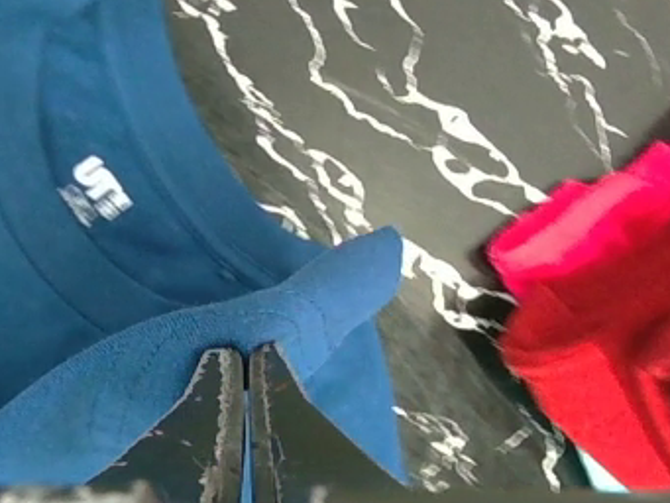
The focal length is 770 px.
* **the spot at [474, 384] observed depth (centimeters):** 32.4
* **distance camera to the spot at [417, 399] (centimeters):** 31.6
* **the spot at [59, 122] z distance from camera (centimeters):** 27.4
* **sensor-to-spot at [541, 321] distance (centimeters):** 29.5
